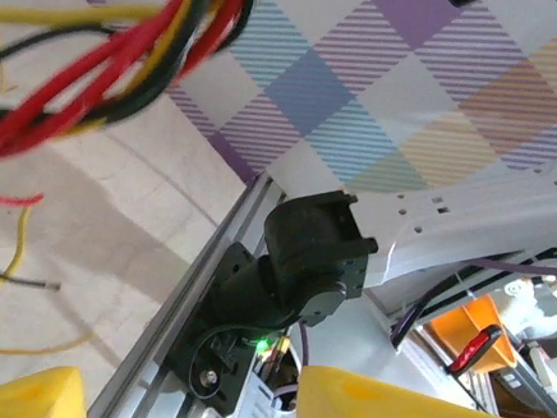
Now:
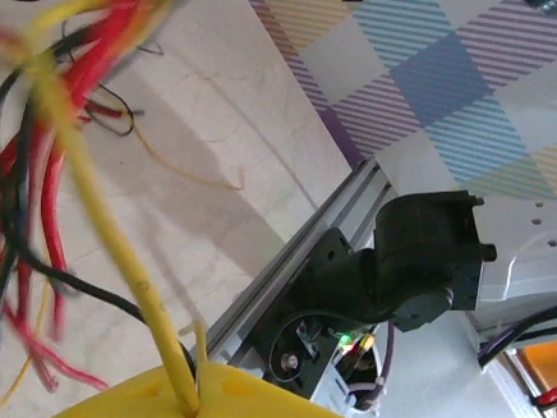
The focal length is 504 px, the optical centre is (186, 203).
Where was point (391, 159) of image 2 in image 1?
[281, 170]
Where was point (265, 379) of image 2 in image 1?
[187, 399]
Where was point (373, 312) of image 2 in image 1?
[281, 316]
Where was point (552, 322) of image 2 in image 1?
[445, 294]
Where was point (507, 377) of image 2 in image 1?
[420, 352]
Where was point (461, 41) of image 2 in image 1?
[319, 55]
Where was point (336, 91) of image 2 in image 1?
[221, 115]
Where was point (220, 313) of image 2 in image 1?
[132, 344]
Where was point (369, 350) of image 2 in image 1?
[287, 353]
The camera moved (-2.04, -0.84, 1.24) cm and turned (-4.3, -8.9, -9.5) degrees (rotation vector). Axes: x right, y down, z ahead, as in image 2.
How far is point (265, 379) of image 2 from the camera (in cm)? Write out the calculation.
In image 1: (187, 399)
Lens distortion: small
With the camera's turn undone = (187, 399) rotated by (4.3, 8.9, 9.5) degrees = (236, 362)
Parallax in x = 236 - 265 = -29 px
Pixels from centre = 236 - 186 = 50 px
Depth = (focal length * move right - pixels from centre * move ahead) / parallax = (504 * (-2.04) - 50 * 1.24) / (-29) = (-1028.16 - 62) / (-29) = -1090.16 / (-29) = 37.6 cm
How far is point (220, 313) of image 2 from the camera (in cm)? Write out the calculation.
In image 1: (132, 344)
Lens distortion: small
With the camera's turn undone = (132, 344) rotated by (4.3, 8.9, 9.5) degrees = (192, 299)
Parallax in x = 192 - 220 = -28 px
Pixels from centre = 192 - 186 = 6 px
Depth = (focal length * move right - pixels from centre * move ahead) / parallax = (504 * (-2.04) - 6 * 1.24) / (-28) = (-1028.16 - 7.44) / (-28) = -1035.6 / (-28) = 37.0 cm
